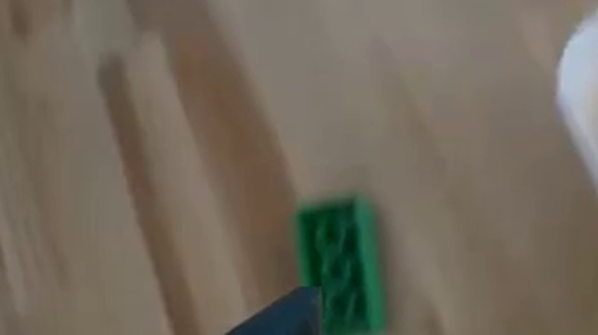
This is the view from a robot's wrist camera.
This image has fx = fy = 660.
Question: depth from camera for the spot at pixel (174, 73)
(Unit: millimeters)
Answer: 377 millimeters

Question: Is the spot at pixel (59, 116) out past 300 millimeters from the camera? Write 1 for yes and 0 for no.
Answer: 1

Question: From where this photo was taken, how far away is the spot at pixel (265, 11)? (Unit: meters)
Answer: 0.360 meters

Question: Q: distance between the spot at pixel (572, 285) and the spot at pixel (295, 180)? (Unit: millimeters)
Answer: 143 millimeters

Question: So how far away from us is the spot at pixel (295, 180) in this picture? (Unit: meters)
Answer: 0.334 meters

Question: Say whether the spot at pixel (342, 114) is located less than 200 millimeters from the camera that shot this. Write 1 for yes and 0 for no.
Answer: 0

